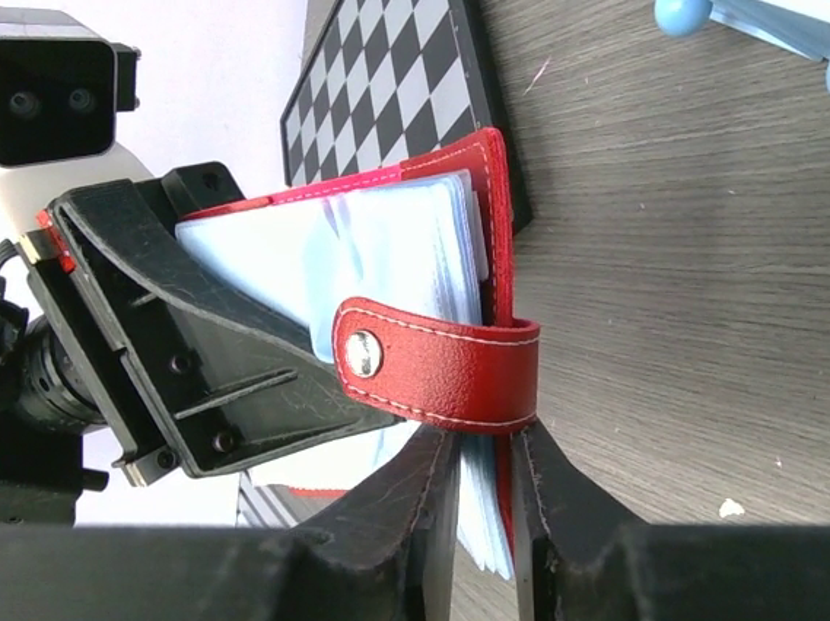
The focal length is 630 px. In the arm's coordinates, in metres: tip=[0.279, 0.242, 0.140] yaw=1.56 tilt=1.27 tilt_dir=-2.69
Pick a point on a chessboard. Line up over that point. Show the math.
Chessboard: at (397, 88)
Where the gripper would land: (783, 430)
Offset right in the image: about -0.243 m
Offset up in the image: about 0.234 m
Image right, in the arm's axes = (cos(yaw), sin(yaw)) = (cos(1.56), sin(1.56)) = (0.011, 1.000)
Image up, in the arm's axes = (-sin(yaw), cos(yaw)) = (-1.000, 0.011)
Move = offset right * image right + offset up * image up = -0.243 * (0.011, 1.000) + 0.234 * (-1.000, 0.011) = (-0.237, -0.240) m
Target = tip + move = (0.279, 0.242) + (-0.237, -0.240) = (0.042, 0.002) m
Length of the move = sqrt((-0.237)^2 + (-0.240)^2) = 0.337 m
Lined up before moving (within 0.02 m)? 0.337 >= 0.02, so no
